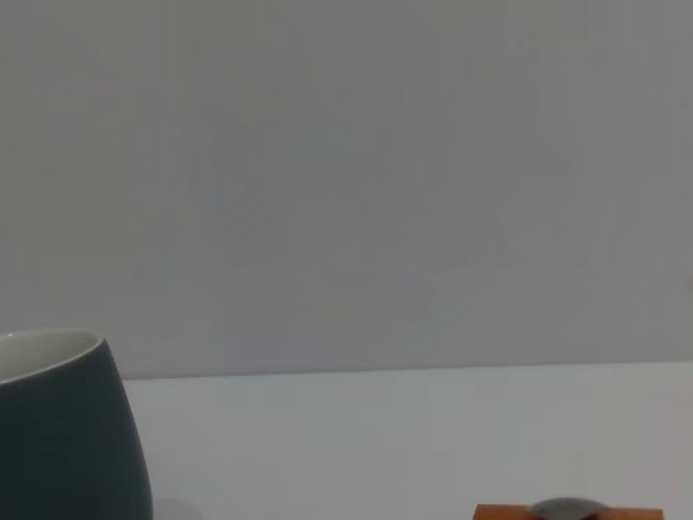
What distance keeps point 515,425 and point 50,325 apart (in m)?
0.312

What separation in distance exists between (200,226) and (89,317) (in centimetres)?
10.3

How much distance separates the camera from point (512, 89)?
482mm

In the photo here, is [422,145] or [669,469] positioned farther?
[422,145]

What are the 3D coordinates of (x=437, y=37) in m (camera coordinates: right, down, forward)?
(0.050, -0.123, 0.479)

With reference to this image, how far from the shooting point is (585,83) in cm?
47.6

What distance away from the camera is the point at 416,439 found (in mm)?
415

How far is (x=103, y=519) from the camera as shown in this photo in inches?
11.30

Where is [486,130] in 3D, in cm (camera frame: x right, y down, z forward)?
(7.9, -7.3, 48.9)

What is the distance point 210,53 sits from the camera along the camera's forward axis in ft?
1.633

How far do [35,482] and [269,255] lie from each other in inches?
10.63

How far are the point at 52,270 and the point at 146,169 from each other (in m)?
0.096

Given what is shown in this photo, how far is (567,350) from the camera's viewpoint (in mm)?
509

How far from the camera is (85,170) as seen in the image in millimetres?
528

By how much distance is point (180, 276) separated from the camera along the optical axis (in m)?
0.539

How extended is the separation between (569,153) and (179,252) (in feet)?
0.784

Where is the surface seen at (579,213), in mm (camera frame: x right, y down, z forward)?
(131, -26, 494)

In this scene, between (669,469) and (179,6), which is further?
(179,6)

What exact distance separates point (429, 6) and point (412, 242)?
0.438 feet

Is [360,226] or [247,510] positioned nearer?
[247,510]

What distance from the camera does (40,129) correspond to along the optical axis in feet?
1.721
